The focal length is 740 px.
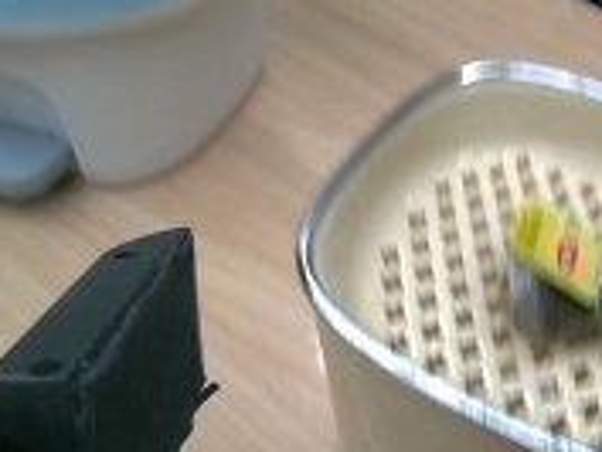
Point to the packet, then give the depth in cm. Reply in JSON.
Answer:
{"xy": [556, 256], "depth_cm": 21.2}

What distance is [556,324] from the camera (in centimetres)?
21.0

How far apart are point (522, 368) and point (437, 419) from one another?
0.118ft

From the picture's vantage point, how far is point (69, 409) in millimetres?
67

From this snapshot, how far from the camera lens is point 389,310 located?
0.23 meters

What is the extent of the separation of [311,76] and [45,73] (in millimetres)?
179

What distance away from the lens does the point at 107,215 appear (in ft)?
1.31

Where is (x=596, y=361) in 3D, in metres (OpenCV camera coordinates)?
(0.084, 0.039, 0.203)

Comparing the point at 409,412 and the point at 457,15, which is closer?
the point at 409,412

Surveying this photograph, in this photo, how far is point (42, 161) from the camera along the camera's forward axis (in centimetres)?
38.3

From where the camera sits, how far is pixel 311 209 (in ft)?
0.71

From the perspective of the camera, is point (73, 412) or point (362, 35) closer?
point (73, 412)

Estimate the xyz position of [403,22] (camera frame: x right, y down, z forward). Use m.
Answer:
(0.074, -0.146, 0.523)

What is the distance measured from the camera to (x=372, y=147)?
23.6 cm

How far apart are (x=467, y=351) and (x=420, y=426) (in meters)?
0.03

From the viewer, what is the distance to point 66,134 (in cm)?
38.7

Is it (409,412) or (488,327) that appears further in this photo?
(488,327)

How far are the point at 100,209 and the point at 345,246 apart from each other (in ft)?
0.69
